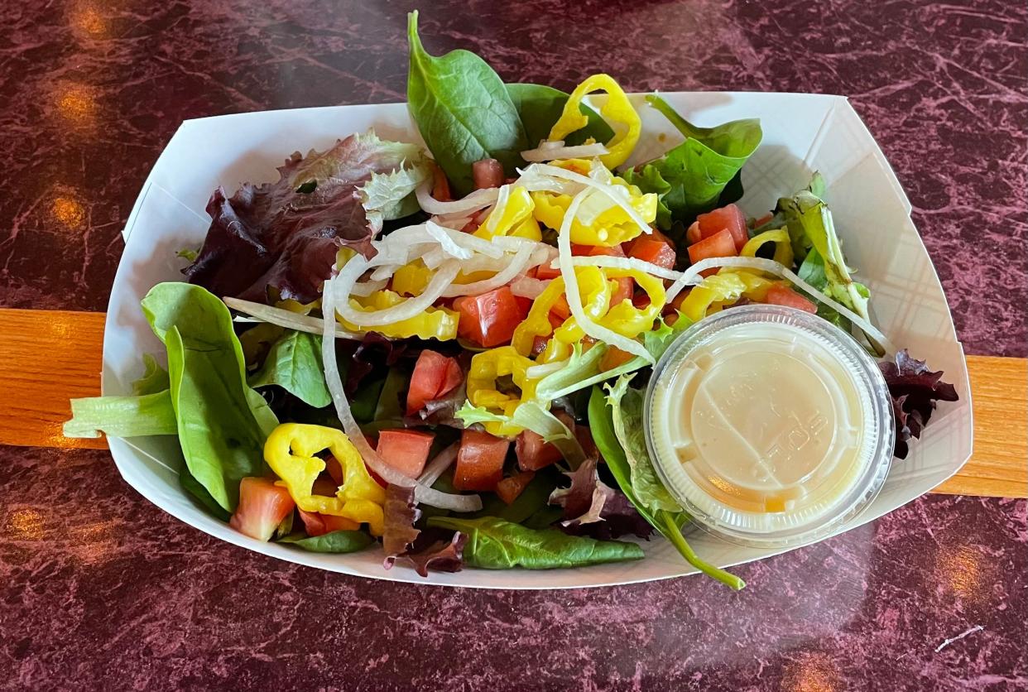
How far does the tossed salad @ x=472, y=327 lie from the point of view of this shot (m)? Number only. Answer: 0.283
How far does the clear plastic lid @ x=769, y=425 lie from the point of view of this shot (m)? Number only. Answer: 0.265
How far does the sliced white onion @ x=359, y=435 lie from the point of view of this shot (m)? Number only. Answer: 0.279
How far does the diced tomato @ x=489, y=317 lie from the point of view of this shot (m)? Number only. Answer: 0.282
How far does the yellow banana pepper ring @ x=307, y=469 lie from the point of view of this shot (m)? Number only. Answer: 0.269
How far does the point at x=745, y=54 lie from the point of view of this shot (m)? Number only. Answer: 0.384
